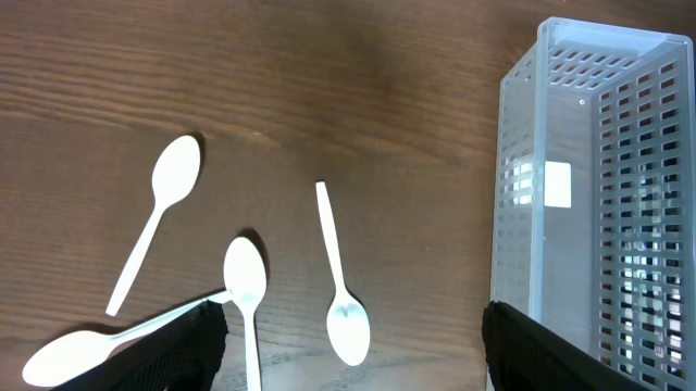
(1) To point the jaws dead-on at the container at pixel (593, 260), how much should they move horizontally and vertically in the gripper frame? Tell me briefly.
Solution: It's 9.5 inches to the right and 5.4 inches down.
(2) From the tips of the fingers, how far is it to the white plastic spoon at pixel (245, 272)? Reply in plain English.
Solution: Distance from the fingertips to the white plastic spoon at pixel (245, 272): 9.3 inches.
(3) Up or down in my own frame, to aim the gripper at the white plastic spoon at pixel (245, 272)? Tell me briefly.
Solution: It's down.
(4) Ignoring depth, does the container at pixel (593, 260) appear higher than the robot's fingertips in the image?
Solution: Yes.
